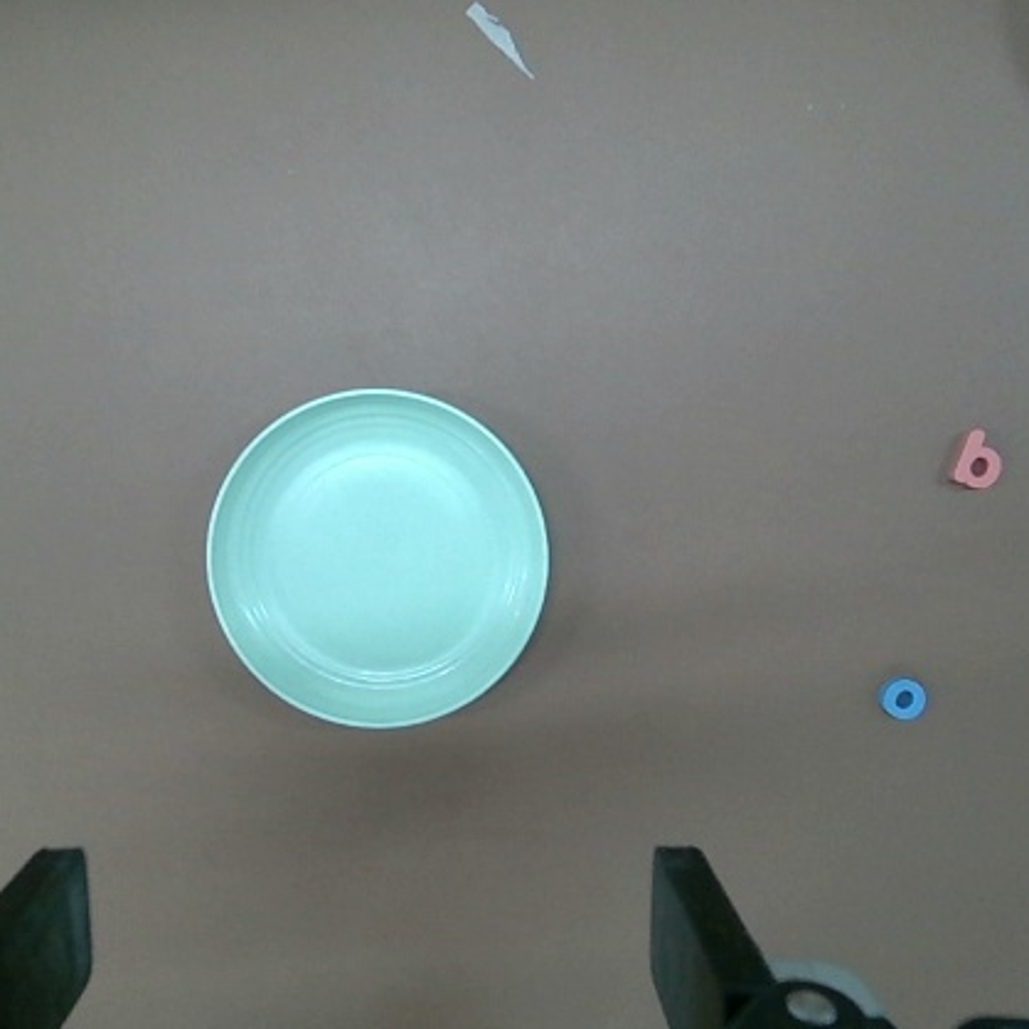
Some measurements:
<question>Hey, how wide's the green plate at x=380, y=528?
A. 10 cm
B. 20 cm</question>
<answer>B.</answer>
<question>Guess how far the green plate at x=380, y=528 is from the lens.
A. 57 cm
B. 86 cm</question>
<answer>A.</answer>
